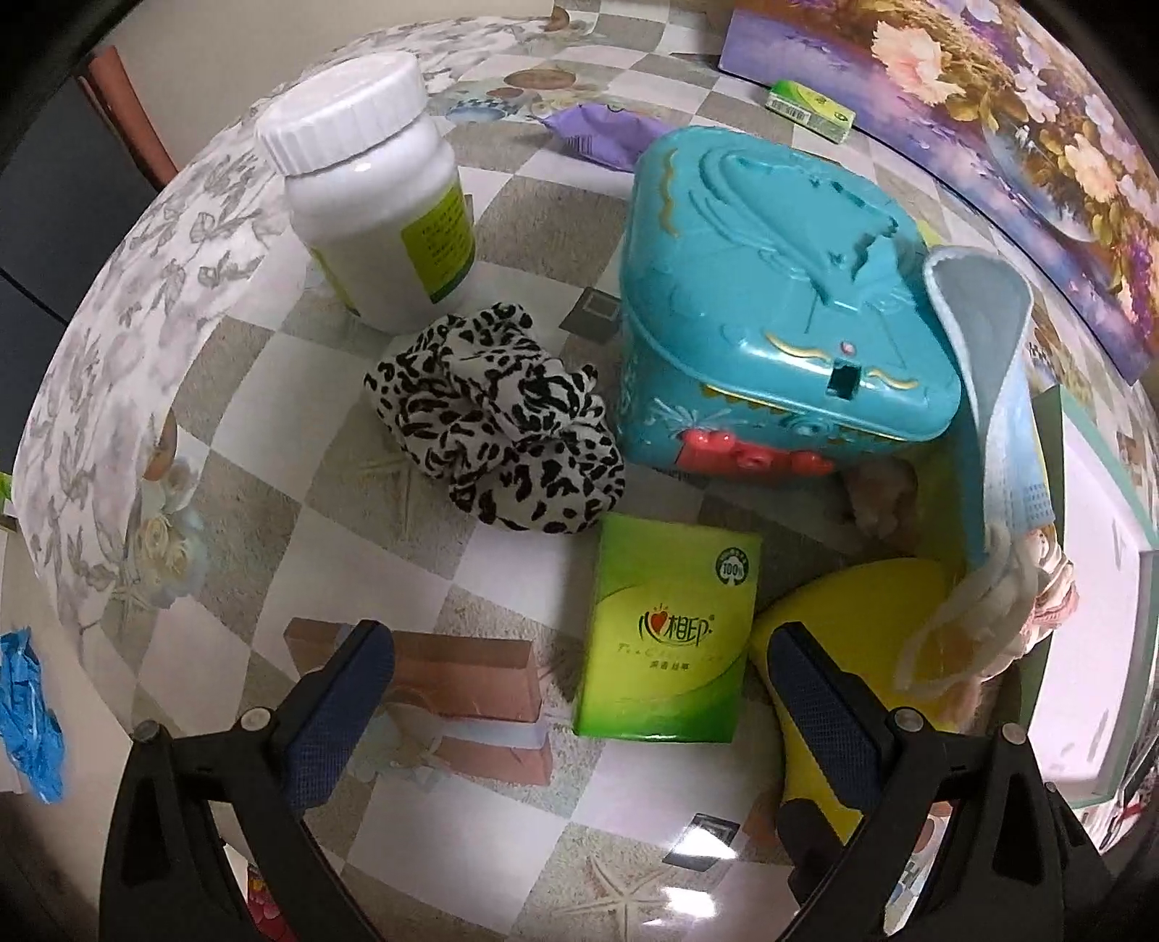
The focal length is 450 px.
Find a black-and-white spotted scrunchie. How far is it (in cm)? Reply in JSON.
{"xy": [500, 420], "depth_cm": 11.2}
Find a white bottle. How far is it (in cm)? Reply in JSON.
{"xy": [377, 196], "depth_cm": 9.5}
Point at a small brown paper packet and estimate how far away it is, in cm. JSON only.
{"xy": [471, 695], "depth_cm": 13.3}
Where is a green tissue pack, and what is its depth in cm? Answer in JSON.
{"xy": [670, 630], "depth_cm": 11.5}
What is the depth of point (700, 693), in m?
0.112
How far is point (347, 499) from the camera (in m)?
0.147
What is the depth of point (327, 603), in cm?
13.8
